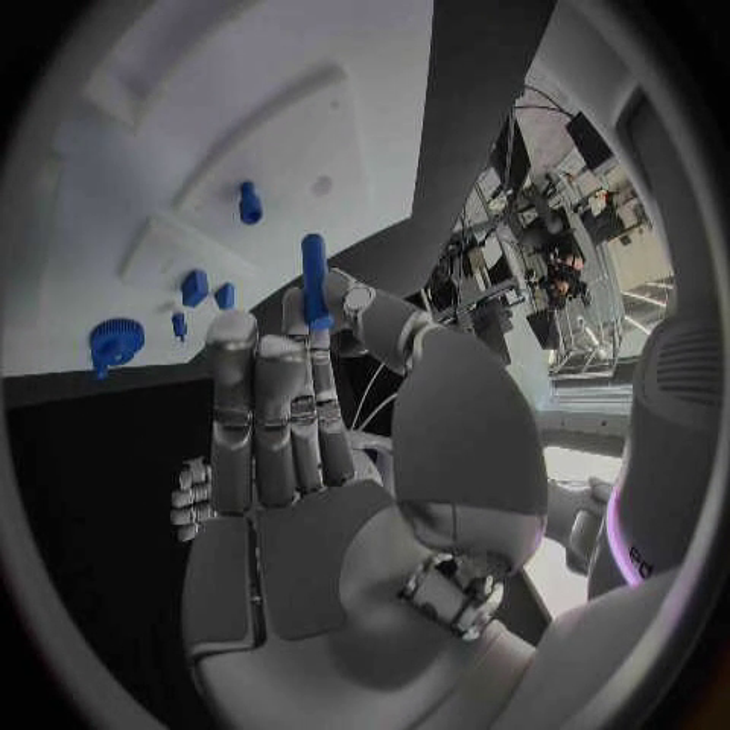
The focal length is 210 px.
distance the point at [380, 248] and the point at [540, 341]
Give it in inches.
115.7
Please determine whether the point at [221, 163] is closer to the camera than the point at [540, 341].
yes
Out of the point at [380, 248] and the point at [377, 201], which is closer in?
point at [377, 201]
